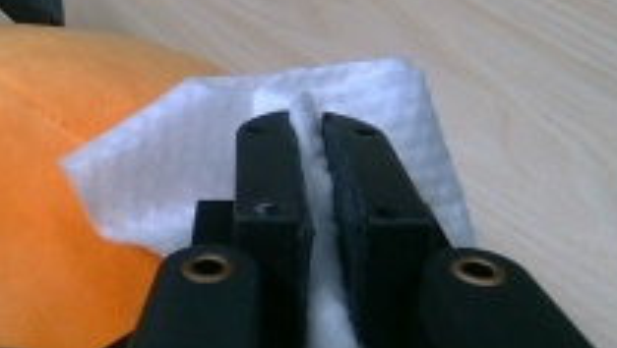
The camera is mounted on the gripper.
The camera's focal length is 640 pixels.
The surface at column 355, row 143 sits 97 mm from the camera.
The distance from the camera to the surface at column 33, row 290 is 106 mm.
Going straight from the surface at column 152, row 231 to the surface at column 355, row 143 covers 39 mm.
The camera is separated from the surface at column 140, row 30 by 290 mm.
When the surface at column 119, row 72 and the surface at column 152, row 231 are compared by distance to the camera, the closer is the surface at column 152, row 231.
